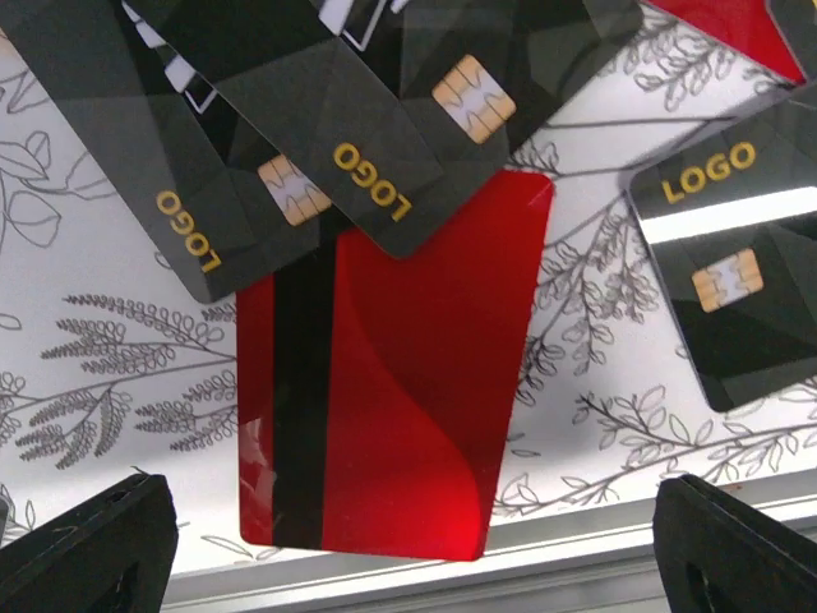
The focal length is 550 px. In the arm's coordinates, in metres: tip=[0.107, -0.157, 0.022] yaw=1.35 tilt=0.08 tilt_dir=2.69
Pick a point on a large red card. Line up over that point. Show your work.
Large red card: pixel (382, 339)
Spot straight below the gripper: (414, 445)
Gap right in the image ≈ -0.006 m
Gap up in the image ≈ 0.023 m
Image right, in the arm's axes = (cos(yaw), sin(yaw)) = (cos(1.35), sin(1.35)) = (0.219, 0.976)
Image up, in the arm's axes = (-sin(yaw), cos(yaw)) = (-0.976, 0.219)
Move = gap right × image right + gap up × image up = -0.006 × (0.219, 0.976) + 0.023 × (-0.976, 0.219) = (-0.024, -0.001) m
Target = tip + move = (0.107, -0.157) + (-0.024, -0.001) = (0.083, -0.158) m
Length of the move = √((-0.024)² + (-0.001)²) = 0.024 m
Lined up already (within 0.02 m)? 0.024 ≥ 0.02, so no
